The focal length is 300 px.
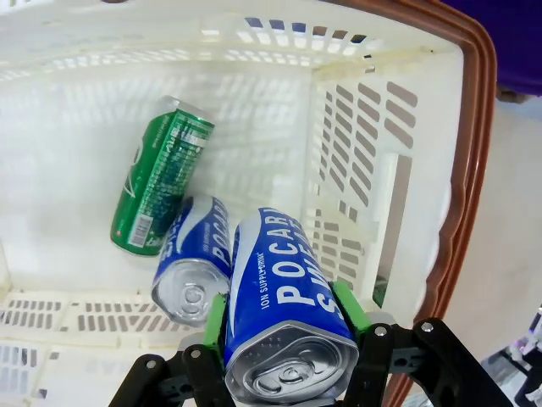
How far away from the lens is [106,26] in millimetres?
110

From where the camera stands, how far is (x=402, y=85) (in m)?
0.15

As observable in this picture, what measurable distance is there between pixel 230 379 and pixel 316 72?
0.871 ft

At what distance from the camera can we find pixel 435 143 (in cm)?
13.3

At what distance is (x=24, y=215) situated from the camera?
24.9 cm

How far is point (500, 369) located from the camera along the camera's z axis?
259.4cm

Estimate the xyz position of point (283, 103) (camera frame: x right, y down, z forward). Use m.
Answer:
(0.006, -0.112, 0.281)

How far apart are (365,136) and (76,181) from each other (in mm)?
264

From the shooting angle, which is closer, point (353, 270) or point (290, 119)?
point (353, 270)

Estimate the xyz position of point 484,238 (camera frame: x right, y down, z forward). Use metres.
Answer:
(0.350, 0.032, 0.433)

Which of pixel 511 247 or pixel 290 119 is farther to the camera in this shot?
pixel 511 247

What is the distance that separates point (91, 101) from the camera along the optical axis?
0.23 meters

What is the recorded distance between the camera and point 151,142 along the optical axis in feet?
0.75

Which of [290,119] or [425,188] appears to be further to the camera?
[290,119]

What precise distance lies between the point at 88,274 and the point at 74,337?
8.3 centimetres

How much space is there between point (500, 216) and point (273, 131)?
420mm

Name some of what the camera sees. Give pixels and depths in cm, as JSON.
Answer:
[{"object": "basket floor", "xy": [69, 136], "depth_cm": 23.8}, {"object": "green can", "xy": [162, 187], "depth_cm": 23.7}]

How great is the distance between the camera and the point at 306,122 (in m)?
0.29
